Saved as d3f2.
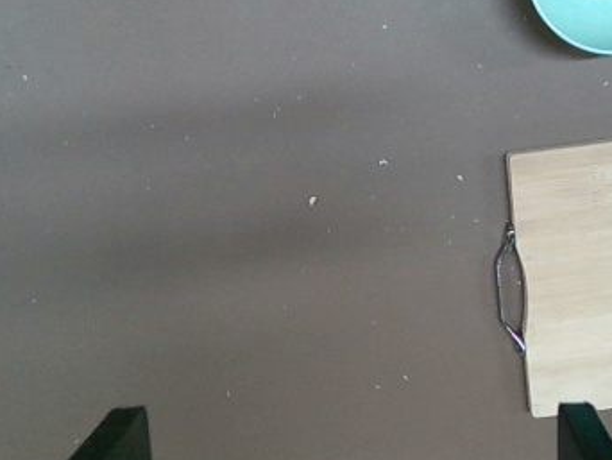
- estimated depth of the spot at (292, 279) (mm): 600
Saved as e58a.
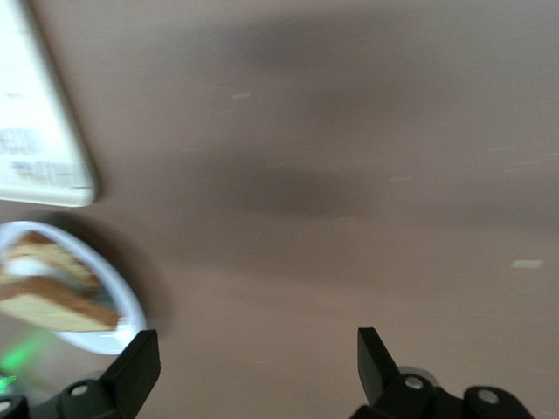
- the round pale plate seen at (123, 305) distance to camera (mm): 408
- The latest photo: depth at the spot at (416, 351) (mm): 330
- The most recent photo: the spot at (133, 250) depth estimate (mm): 397
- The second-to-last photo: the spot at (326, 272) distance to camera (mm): 595
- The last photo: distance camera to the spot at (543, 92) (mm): 198
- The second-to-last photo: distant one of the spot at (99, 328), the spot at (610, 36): spot at (99, 328)
